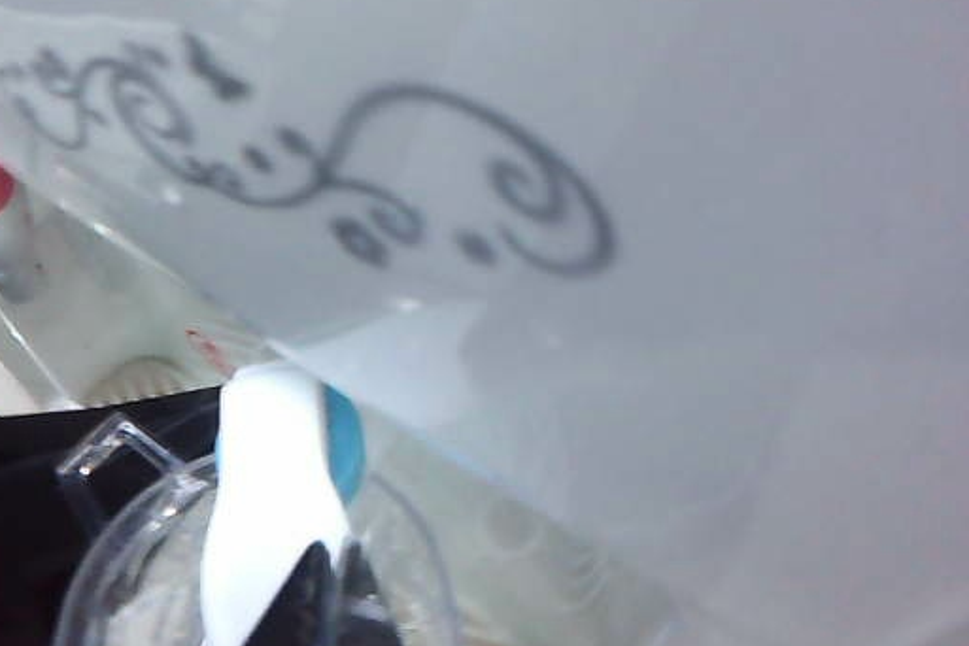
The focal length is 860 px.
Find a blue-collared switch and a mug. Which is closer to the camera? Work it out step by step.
Blue-collared switch: at (278, 486), depth ≈ 11.6 cm
Mug: at (153, 575), depth ≈ 20.0 cm
Compare the depths: 11.6 < 20.0
Closer: blue-collared switch
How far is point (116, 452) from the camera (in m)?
0.20
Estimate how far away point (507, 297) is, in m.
0.07
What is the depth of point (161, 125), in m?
0.09
